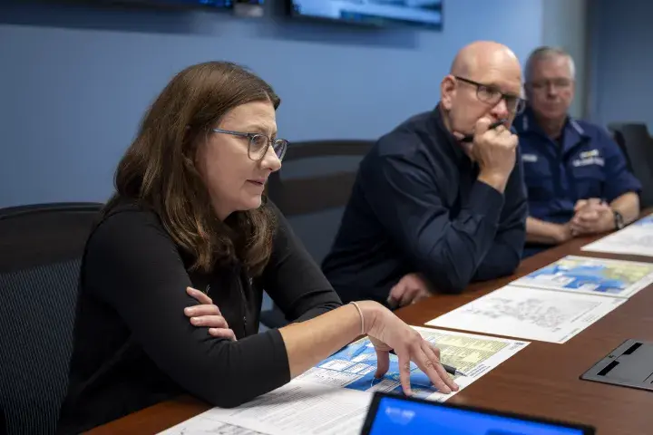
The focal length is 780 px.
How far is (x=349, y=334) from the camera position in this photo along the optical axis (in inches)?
49.0

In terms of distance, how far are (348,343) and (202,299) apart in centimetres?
29

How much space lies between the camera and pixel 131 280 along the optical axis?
123 cm

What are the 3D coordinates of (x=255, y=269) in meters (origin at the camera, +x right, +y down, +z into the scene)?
(-0.14, 0.10, 1.50)

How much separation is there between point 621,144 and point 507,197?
79.7 inches

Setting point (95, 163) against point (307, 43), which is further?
point (307, 43)

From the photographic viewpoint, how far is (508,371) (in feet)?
4.12

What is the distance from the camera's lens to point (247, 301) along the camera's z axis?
4.93 ft

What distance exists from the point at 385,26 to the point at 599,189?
110 cm

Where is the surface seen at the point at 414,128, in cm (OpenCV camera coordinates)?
(24, -25, 216)

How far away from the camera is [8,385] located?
136 cm

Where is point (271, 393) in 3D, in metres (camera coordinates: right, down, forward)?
(-0.08, 0.27, 1.18)

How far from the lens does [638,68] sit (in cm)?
606

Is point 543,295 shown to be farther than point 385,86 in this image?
No

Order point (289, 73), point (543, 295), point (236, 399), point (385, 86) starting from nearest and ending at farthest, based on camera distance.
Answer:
1. point (236, 399)
2. point (543, 295)
3. point (289, 73)
4. point (385, 86)

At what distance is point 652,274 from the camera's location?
6.46 feet

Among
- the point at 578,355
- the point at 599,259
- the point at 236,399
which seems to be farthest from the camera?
the point at 599,259

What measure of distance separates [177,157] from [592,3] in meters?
5.49

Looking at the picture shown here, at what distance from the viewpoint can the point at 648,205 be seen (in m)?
3.95

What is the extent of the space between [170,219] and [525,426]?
73cm

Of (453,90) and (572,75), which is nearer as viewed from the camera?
(453,90)

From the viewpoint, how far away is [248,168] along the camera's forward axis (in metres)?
1.36

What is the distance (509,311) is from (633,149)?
9.32 feet
